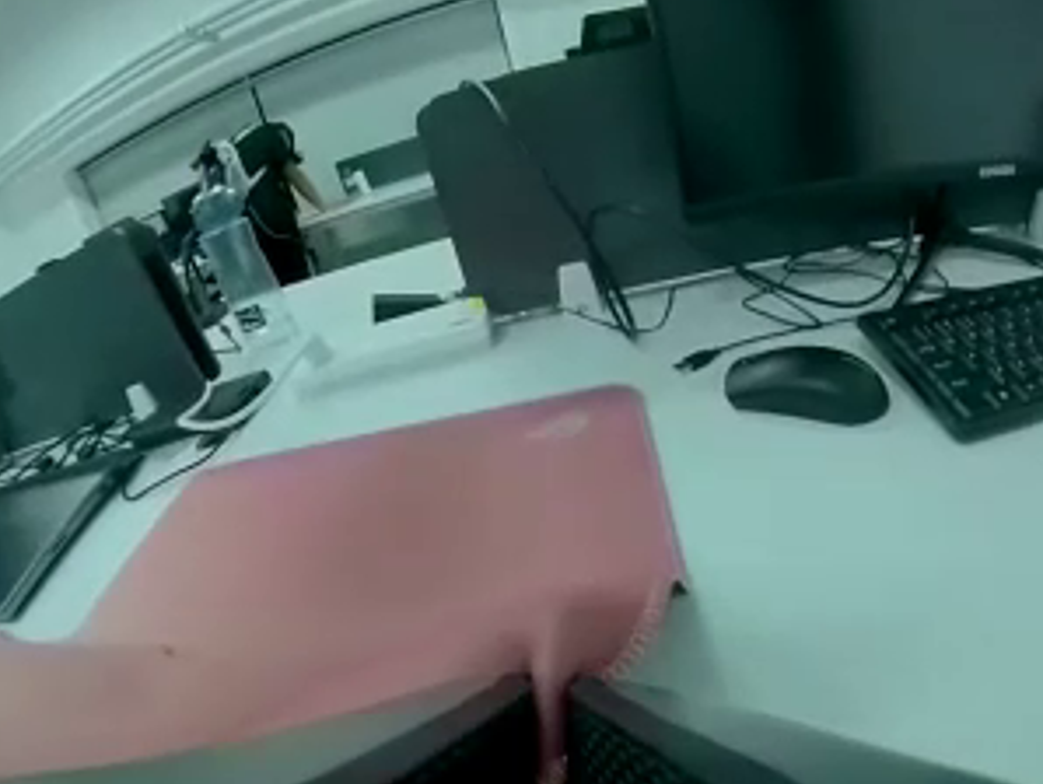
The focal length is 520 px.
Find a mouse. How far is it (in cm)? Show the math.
Location: (803, 386)
Edge pixels: (726, 386), (887, 386)
Span in the image = 887 - 726 = 161 px
Physical span ≈ 10.7 cm
Distance from the camera = focal length * physical span / span in the image = 520 * 10.7 / 161 = 34.6 cm
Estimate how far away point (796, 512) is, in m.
0.27
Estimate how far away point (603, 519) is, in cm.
29.5
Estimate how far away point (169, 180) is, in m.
3.40
